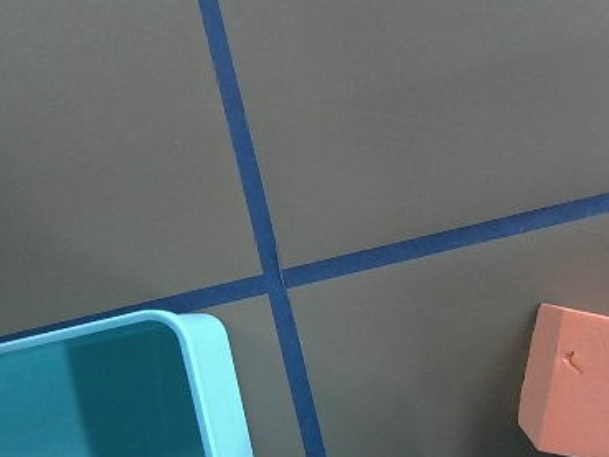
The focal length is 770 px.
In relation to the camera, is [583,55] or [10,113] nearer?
[583,55]

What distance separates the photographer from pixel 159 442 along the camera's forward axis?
38.5 centimetres

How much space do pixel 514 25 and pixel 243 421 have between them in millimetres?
235

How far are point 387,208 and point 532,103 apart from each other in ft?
0.292

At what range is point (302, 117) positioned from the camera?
15.18 inches

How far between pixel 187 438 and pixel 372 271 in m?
0.123

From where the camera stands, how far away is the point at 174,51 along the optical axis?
15.47 inches

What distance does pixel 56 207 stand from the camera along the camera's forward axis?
1.302 ft

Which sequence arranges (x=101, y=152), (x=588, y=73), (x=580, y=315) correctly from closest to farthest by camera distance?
(x=580, y=315), (x=588, y=73), (x=101, y=152)

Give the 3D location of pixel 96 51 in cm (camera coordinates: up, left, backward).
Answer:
(8.8, 10.3, -39.7)

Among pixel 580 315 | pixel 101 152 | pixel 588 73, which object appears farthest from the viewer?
pixel 101 152

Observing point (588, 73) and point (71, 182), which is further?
point (71, 182)

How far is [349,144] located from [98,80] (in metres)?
0.129

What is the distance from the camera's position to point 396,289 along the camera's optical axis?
378mm

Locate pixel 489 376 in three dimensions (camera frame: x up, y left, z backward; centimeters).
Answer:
(-7.4, -9.1, -37.2)

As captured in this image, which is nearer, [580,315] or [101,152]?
[580,315]

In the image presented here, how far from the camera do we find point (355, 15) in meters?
0.384

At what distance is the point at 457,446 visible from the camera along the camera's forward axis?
37.2 cm

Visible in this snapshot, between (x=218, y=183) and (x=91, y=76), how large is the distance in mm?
83

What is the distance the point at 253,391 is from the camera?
38.4cm

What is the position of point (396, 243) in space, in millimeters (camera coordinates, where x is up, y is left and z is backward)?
(-7, -46, -379)

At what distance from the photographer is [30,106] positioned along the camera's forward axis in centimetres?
40.0

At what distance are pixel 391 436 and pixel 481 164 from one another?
14.2cm
